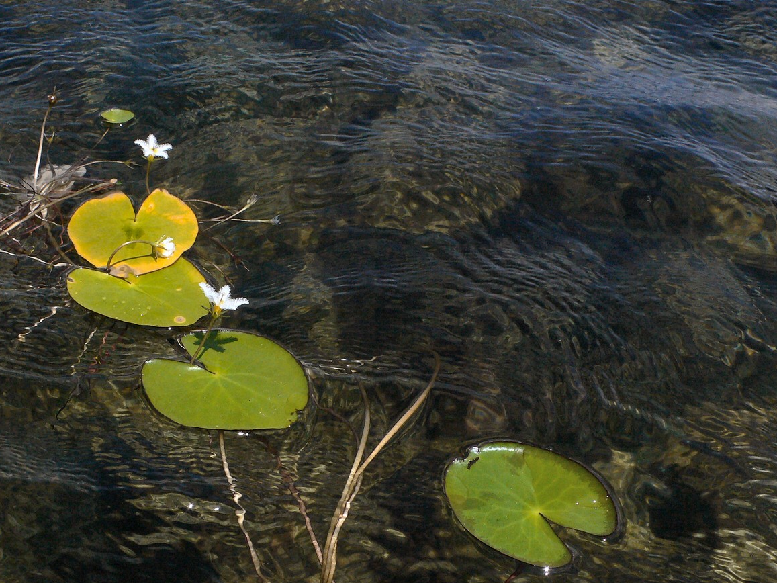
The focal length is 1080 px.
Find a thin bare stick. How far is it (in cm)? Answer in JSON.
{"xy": [356, 487], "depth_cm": 49.6}
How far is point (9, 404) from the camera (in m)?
0.52
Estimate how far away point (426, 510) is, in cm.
48.9
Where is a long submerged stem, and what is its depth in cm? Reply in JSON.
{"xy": [241, 516], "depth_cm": 47.9}
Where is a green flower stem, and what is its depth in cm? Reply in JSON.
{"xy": [206, 334], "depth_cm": 54.7}
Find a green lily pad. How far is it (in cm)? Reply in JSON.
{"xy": [526, 499], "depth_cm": 48.7}
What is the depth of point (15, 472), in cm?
48.2
